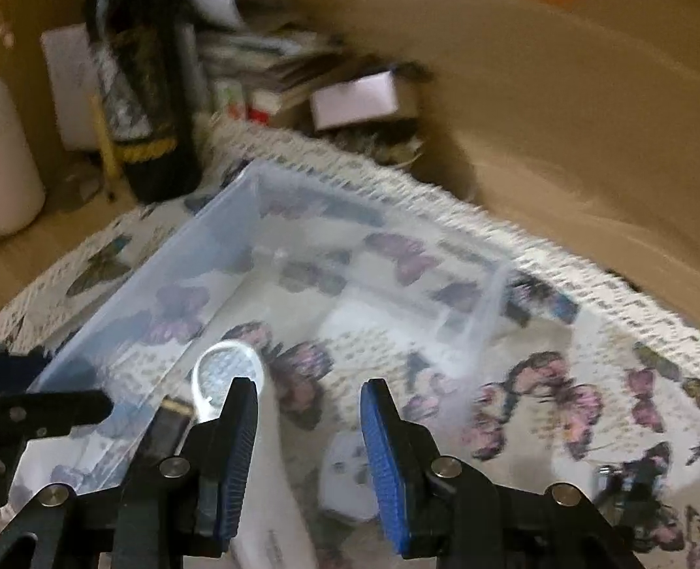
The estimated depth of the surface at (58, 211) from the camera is 32.6 centimeters.
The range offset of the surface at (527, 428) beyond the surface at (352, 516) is 4.1 centimeters.
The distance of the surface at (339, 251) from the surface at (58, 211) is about 30.0 centimeters.
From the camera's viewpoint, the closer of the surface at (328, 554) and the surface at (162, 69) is the surface at (328, 554).
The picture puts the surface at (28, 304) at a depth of 23.4 centimeters.
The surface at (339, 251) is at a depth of 25.3 centimeters.
